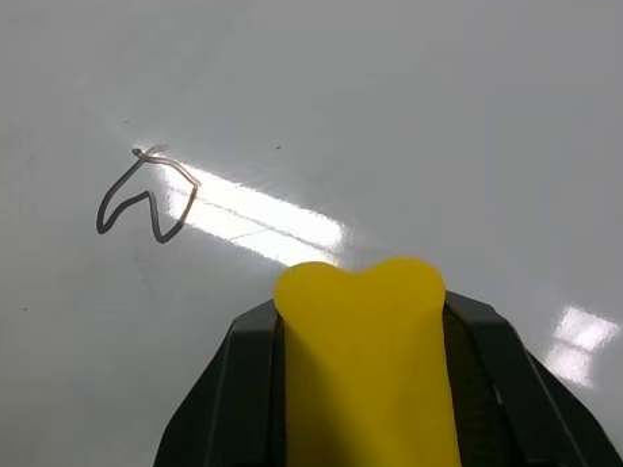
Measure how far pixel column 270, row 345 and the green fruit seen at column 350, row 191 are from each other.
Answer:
I can't answer that: there isn't a green fruit in the photo.
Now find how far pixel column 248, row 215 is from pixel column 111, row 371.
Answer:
Looks like 4.9 centimeters.
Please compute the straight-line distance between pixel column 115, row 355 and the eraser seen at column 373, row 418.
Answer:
Just about 7.0 centimeters.
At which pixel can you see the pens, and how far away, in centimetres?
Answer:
I can't tell, because I don't see any pens.
